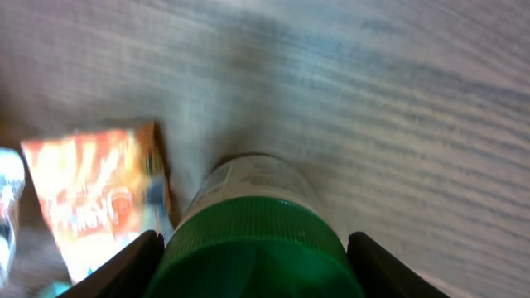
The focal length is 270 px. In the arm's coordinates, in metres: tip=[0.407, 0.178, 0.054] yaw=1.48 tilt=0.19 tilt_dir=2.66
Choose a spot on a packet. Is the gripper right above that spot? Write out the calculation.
Packet: pixel (96, 170)
Where the gripper would land: (255, 183)
Gap right in the image ≈ -0.071 m
Gap up in the image ≈ 0.019 m
Image right, in the arm's axes = (cos(yaw), sin(yaw)) = (cos(1.48), sin(1.48)) = (0.091, 0.996)
Image up, in the arm's axes = (-sin(yaw), cos(yaw)) = (-0.996, 0.091)
Move = gap right × image right + gap up × image up = -0.071 × (0.091, 0.996) + 0.019 × (-0.996, 0.091) = (-0.025, -0.069) m
Goal = tip + move = (0.407, 0.178) + (-0.025, -0.069) = (0.382, 0.109) m
Length of the move = √((-0.025)² + (-0.069)²) = 0.073 m
Lined up (within 0.02 m)? 0.073 ≥ 0.02, so no
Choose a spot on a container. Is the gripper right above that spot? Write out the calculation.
Container: pixel (254, 247)
Where the gripper would land: (255, 183)
Gap right in the image ≈ -0.004 m
Gap up in the image ≈ 0.019 m (as if seen from straight overhead; perspective puts the point's pixel below the landing spot)
Image right, in the arm's axes = (cos(yaw), sin(yaw)) = (cos(1.48), sin(1.48)) = (0.091, 0.996)
Image up, in the arm's axes = (-sin(yaw), cos(yaw)) = (-0.996, 0.091)
Move = gap right × image right + gap up × image up = -0.004 × (0.091, 0.996) + 0.019 × (-0.996, 0.091) = (-0.019, -0.002) m
Goal = tip + move = (0.407, 0.178) + (-0.019, -0.002) = (0.388, 0.176) m
Length of the move = √((-0.019)² + (-0.002)²) = 0.019 m
Lined up (within 0.02 m)? 0.019 < 0.02, so yes
